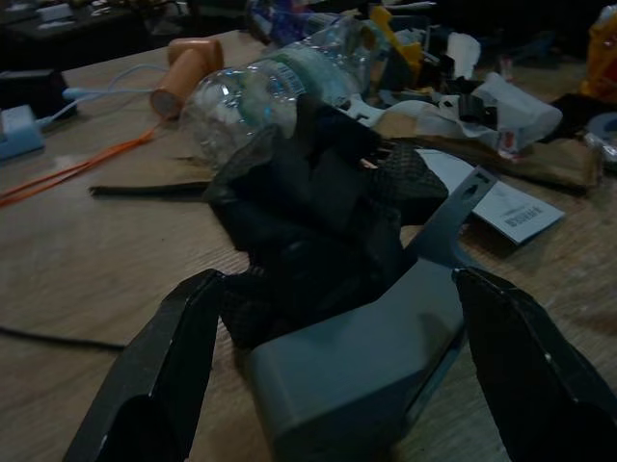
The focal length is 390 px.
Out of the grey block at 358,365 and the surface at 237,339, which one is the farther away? The surface at 237,339.
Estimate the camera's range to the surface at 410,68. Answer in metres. 0.344 metres.
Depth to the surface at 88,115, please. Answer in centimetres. 40.2 centimetres.
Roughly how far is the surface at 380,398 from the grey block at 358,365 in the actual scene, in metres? 0.011 metres.
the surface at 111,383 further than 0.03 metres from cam Yes.
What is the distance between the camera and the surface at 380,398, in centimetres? 11.6 centimetres.
